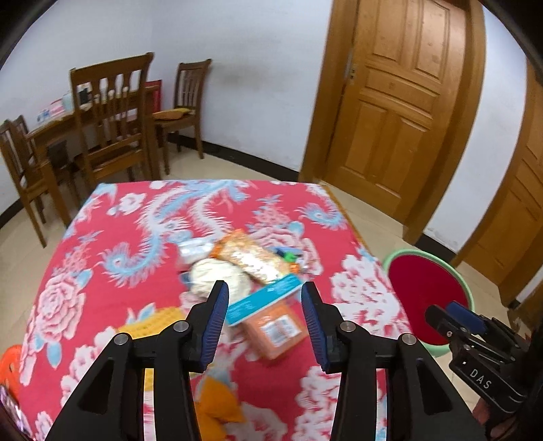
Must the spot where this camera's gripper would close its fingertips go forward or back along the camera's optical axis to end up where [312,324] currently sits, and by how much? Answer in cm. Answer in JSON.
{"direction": "back", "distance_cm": 4.2}

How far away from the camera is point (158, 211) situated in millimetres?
342

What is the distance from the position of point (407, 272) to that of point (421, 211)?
0.985 metres

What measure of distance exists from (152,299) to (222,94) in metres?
1.705

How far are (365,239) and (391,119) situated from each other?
85.2cm

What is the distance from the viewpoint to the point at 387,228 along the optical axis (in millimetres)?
1321

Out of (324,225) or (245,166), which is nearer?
(324,225)

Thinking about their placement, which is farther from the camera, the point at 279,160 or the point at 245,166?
the point at 245,166

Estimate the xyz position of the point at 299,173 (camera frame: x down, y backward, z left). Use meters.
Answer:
(-0.426, -1.478, -0.235)

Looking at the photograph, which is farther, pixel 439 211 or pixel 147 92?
pixel 439 211

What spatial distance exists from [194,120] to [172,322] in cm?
171.3

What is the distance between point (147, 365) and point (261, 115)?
1.596m

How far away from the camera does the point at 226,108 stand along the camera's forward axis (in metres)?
1.468

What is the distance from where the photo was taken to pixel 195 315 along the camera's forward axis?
0.083 metres

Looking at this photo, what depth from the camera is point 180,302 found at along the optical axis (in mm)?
225

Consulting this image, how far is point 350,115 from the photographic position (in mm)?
1254

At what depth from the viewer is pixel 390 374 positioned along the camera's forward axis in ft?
0.191

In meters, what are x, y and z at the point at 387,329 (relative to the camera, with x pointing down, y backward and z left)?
(0.128, -0.223, -0.159)

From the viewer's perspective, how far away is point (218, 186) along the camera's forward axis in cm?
42.3

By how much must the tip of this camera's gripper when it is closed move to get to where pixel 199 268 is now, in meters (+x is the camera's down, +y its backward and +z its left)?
(0.003, -0.076, 0.069)

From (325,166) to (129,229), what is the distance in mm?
1550

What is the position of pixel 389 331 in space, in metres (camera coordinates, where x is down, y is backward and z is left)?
(0.131, -0.221, -0.163)

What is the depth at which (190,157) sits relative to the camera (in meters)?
1.772

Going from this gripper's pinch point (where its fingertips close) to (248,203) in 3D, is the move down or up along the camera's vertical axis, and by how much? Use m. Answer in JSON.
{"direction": "up", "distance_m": 0.090}

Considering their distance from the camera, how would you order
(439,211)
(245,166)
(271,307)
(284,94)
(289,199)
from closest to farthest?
(271,307) → (289,199) → (439,211) → (284,94) → (245,166)

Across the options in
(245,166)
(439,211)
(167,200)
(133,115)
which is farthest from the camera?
(245,166)

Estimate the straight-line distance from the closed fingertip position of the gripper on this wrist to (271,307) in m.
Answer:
0.063
